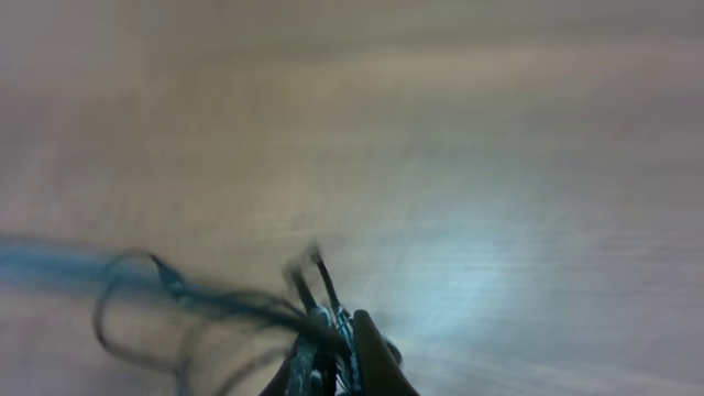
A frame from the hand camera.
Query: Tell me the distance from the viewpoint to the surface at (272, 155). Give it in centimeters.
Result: 46.6
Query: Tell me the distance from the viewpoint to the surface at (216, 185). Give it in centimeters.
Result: 47.0
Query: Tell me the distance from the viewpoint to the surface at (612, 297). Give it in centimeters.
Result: 31.7
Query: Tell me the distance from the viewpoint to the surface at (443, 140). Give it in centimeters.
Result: 41.6
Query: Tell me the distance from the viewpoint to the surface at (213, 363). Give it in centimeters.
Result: 38.0
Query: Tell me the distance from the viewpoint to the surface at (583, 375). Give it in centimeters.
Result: 30.1
